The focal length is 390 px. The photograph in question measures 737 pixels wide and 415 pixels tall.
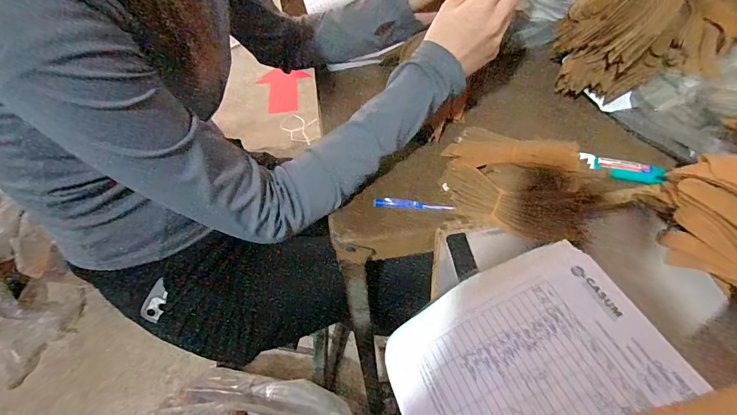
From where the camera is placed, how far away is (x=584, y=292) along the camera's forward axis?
12.79 inches

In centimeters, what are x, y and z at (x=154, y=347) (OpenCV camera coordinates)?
(-62.7, 40.9, 114.1)

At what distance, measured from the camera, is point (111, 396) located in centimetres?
106.8

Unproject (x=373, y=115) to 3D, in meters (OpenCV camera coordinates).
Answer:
(0.005, -0.098, 0.414)

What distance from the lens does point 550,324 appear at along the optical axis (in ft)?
1.042

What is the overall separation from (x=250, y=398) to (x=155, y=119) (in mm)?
714

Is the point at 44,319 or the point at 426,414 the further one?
the point at 44,319

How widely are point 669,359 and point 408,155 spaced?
1.048 ft

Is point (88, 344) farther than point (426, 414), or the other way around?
point (88, 344)

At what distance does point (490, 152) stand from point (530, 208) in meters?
0.079

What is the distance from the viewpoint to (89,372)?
3.654 feet

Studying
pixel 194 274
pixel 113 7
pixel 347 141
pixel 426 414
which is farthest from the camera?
pixel 194 274

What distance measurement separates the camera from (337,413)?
2.686 ft

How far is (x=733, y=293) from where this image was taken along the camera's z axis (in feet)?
1.065

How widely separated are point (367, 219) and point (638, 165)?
299 millimetres

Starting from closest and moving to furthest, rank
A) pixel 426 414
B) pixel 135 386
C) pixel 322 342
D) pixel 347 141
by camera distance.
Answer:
pixel 426 414 → pixel 347 141 → pixel 322 342 → pixel 135 386

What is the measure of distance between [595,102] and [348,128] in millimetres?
343

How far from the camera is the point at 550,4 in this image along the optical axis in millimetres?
571

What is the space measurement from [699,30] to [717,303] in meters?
0.317

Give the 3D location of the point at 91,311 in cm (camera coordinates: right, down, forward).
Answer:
(-89.7, 33.6, 126.5)

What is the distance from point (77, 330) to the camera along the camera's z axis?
1219 millimetres

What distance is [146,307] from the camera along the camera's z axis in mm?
516

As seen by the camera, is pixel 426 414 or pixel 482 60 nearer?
pixel 426 414
